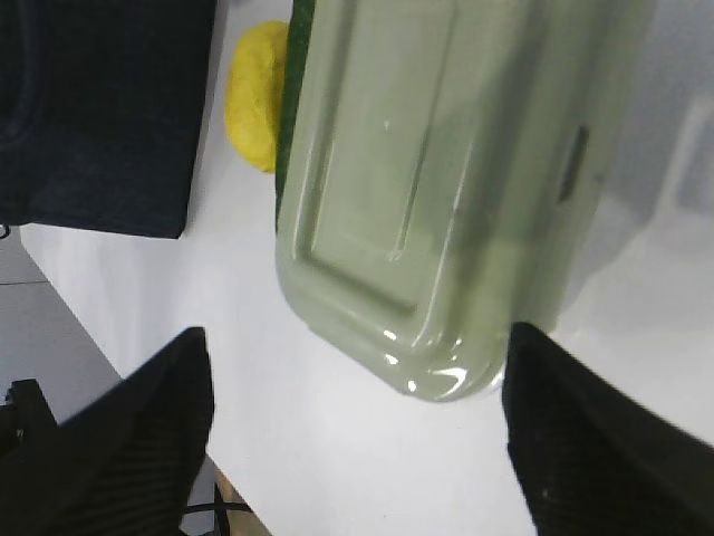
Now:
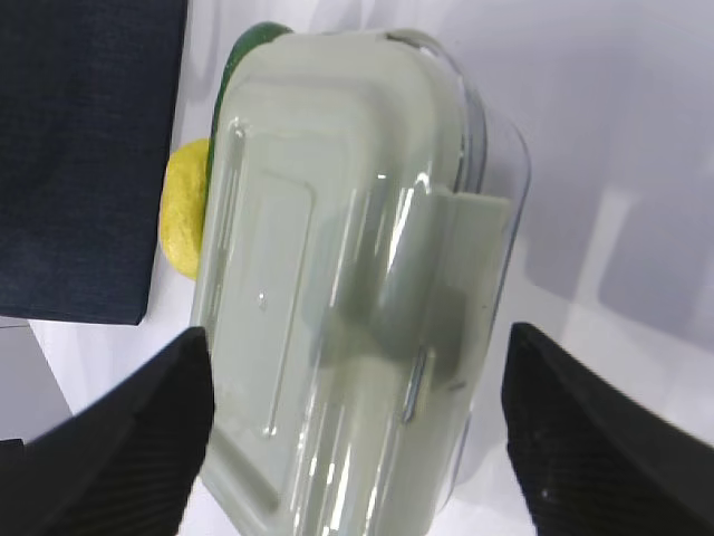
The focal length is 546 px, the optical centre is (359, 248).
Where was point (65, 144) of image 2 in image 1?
[114, 41]
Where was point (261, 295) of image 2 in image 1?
[387, 123]
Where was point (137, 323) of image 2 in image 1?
[177, 237]
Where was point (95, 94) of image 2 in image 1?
out of view
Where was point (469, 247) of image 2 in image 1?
[626, 37]
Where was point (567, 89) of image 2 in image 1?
out of view
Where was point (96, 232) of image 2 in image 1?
[142, 137]
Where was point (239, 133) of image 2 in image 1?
out of view
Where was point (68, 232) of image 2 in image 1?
[116, 134]
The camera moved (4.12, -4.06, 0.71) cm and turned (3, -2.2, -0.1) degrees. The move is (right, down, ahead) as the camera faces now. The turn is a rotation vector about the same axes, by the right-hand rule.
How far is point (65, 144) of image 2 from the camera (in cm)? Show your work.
In image 1: (114, 41)
Lens distortion: small
Without the rotation = (114, 41) rotated by (-3, 2.2, 0.1) degrees = (143, 76)
Shift in x = 143 - 65 = 78 px
Pixels from centre = 143 - 359 = -216 px
Depth = (focal length × move right - pixels from centre × move ahead) / shift = (546 × 4.12 - (-216) × 0.71) / 78 = (2249.52 - (-153.36)) / 78 = 2402.88 / 78 = 30.8 cm
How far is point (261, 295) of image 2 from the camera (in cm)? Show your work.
In image 1: (387, 123)
Lens distortion: small
Without the rotation = (387, 123) rotated by (-3, 2.2, 0.1) degrees = (408, 153)
Shift in x = 408 - 261 = 147 px
Pixels from centre = 408 - 359 = 49 px
Depth = (focal length × move right - pixels from centre × move ahead) / shift = (546 × 4.12 - 49 × 0.71) / 147 = (2249.52 - 34.79) / 147 = 2214.73 / 147 = 15.1 cm
